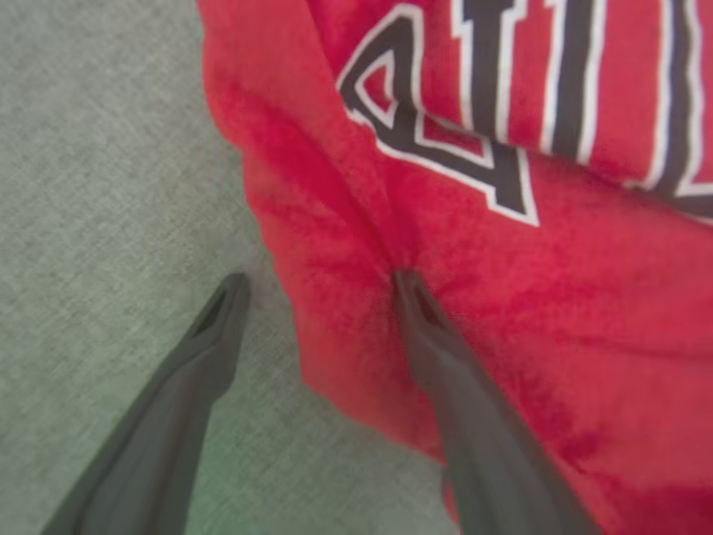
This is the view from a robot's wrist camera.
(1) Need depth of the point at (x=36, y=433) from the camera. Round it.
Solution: approximately 9cm
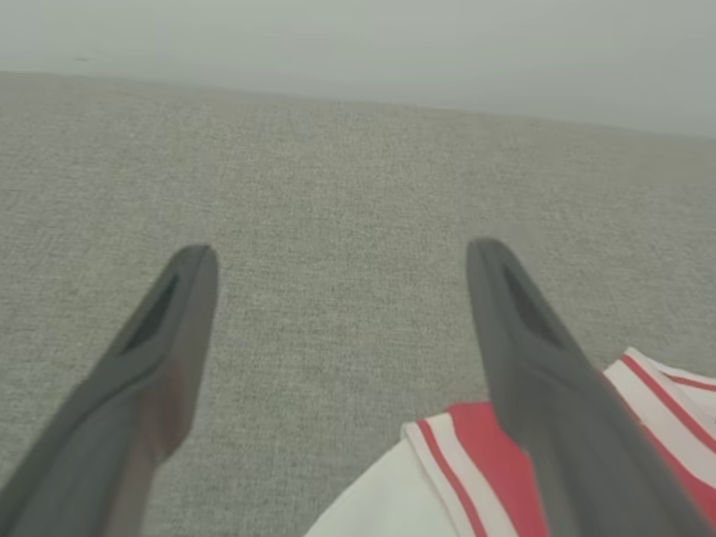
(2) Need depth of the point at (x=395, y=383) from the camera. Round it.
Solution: approximately 23cm
